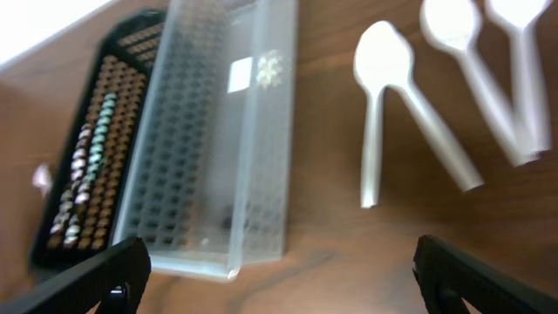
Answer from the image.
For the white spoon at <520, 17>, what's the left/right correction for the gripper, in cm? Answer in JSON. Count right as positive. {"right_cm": 19}
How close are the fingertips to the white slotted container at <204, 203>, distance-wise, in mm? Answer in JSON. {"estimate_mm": 228}
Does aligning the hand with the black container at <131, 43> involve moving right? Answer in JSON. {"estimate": false}
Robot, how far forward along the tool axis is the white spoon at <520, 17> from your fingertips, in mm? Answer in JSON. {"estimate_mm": 180}
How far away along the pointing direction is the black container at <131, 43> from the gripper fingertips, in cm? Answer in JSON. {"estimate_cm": 32}
